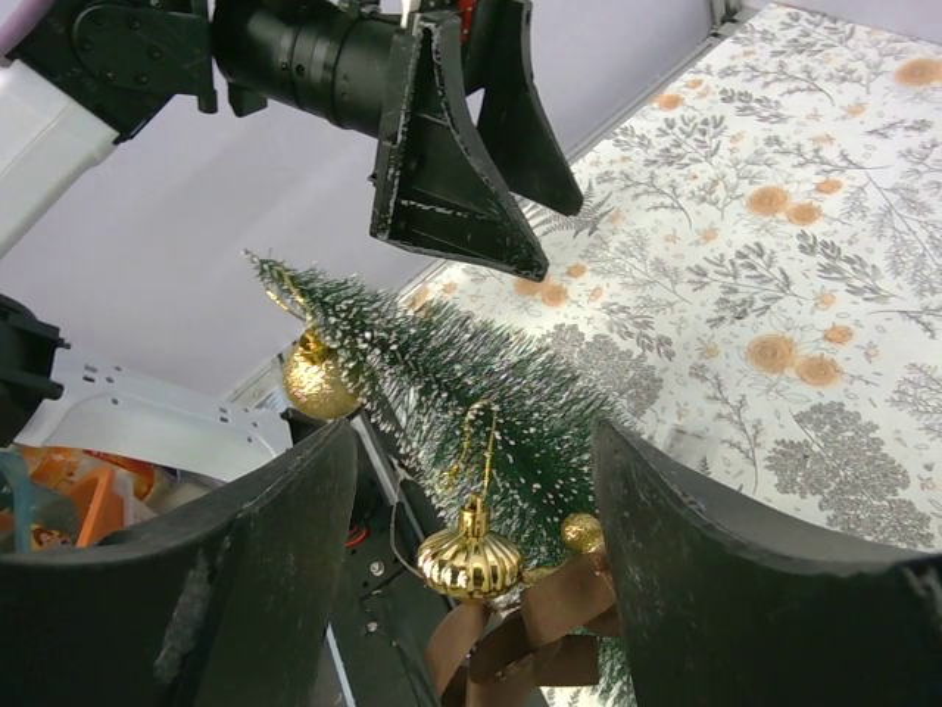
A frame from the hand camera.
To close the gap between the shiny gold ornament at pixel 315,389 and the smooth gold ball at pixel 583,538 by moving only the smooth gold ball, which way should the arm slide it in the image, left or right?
Left

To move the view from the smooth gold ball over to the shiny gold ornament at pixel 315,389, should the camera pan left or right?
Left

